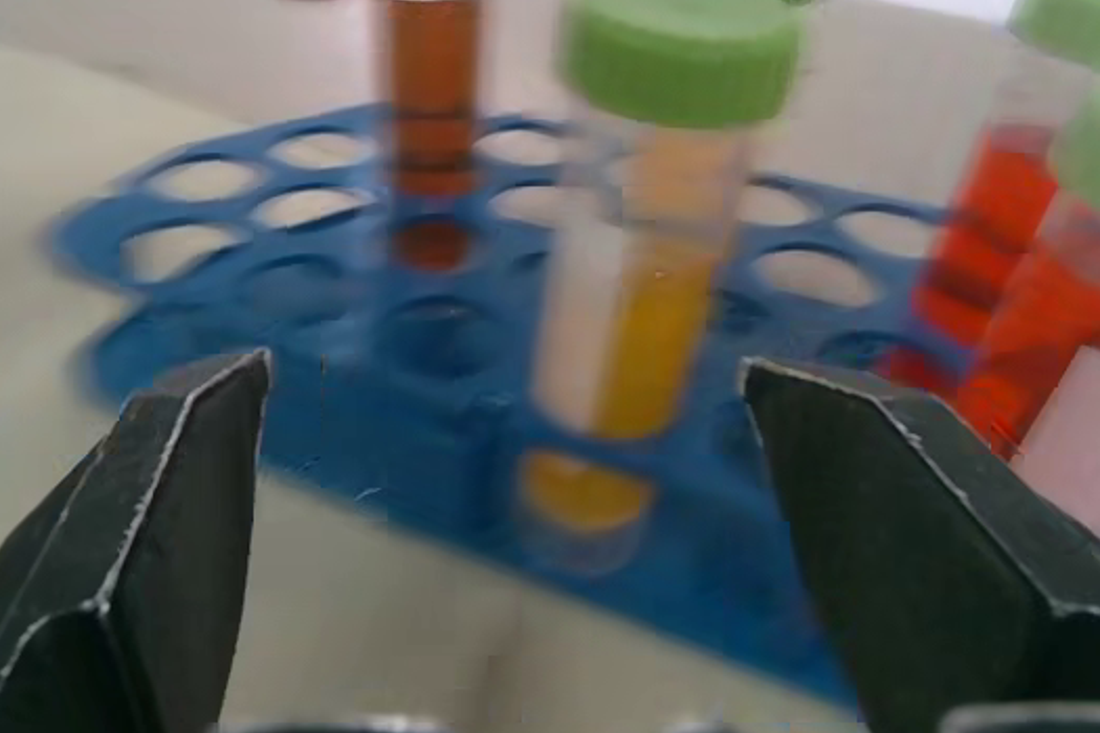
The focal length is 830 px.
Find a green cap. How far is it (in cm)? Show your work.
Pixel: (667, 51)
Endpoints: (562, 40), (798, 62)
Size in pixels = sqrt((798 - 562)^2 + (62 - 40)^2) = 237 px
Real size ≈ 3.2 cm
Distance from the camera = focal length * real size / size in pixels = 830 * 3.2 / 237 = 11.2 cm
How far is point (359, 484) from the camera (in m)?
0.18
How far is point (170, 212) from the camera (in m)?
0.20
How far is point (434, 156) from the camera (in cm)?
21.1
